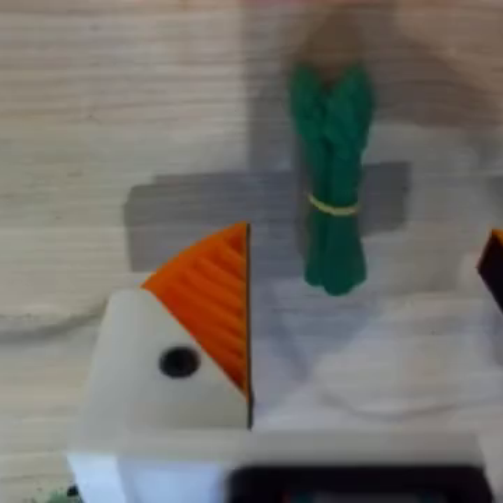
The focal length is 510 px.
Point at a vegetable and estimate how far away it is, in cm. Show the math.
Location: (331, 189)
Opposite edges: (331, 81), (331, 295)
Span in the image = 295 - 81 = 214 px
Actual span ~ 9.4 cm
Distance = focal length * actual span / span in the image = 510 * 9.4 / 214 = 22.4 cm
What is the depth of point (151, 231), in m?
0.23
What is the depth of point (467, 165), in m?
0.24
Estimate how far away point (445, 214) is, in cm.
24.6
